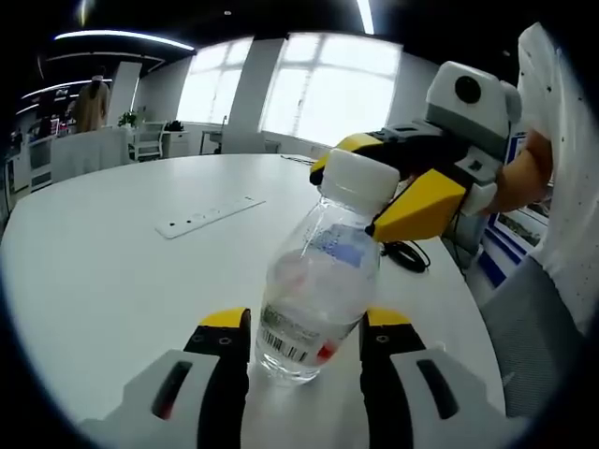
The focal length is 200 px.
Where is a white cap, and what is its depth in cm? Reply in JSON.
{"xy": [357, 181], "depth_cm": 7.0}
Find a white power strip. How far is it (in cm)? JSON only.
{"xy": [173, 228], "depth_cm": 28.2}
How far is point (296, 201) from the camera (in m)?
0.563
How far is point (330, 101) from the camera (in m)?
2.242
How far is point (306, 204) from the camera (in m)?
0.566
